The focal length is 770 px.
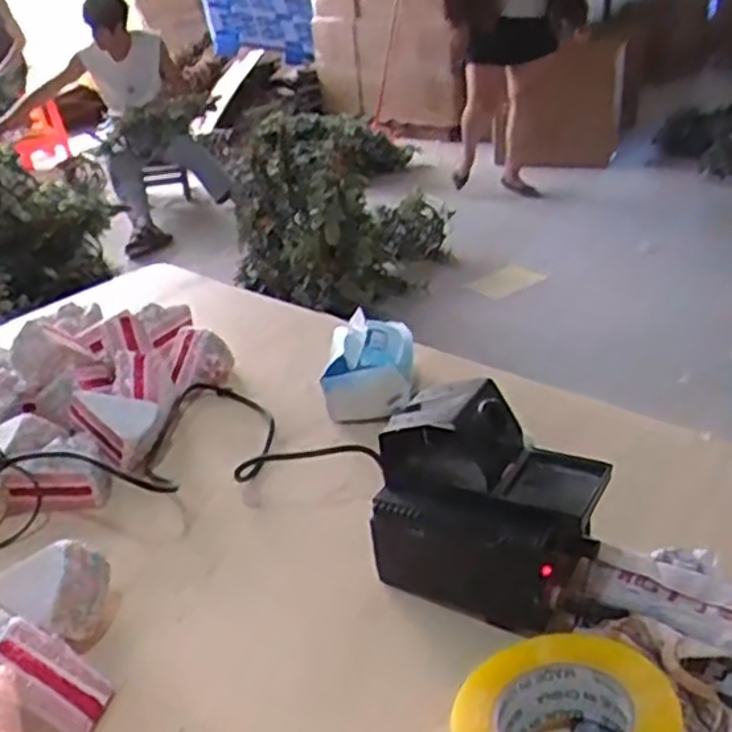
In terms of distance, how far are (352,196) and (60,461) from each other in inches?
79.74

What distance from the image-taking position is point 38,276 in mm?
2566

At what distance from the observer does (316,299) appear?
2477 millimetres

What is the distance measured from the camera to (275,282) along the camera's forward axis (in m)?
2.694

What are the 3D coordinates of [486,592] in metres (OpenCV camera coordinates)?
(0.090, 0.169, 0.578)

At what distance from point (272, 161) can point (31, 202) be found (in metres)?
0.805

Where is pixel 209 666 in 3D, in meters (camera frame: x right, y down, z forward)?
(-0.121, 0.233, 0.600)

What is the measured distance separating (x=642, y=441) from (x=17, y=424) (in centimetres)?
61.3

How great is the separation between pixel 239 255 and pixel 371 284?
0.481 meters

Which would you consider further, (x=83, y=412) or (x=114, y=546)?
(x=83, y=412)

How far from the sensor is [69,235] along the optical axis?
2758 mm

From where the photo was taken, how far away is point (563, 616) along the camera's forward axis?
56.7 cm

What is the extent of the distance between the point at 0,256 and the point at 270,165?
891 mm

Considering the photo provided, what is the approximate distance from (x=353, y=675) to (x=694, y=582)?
0.868ft

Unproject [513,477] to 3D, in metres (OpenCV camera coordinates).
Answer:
(0.113, 0.085, 0.591)

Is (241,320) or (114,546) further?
(241,320)

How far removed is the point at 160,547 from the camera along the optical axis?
0.697 m

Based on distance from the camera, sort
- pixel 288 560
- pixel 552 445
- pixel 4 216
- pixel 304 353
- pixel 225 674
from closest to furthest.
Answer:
pixel 225 674
pixel 288 560
pixel 552 445
pixel 304 353
pixel 4 216

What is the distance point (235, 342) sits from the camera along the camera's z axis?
1.117 m

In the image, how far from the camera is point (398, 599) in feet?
2.036

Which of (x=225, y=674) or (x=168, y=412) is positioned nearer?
(x=225, y=674)

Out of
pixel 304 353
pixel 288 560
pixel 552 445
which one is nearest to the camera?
pixel 288 560

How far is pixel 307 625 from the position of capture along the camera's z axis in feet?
2.014
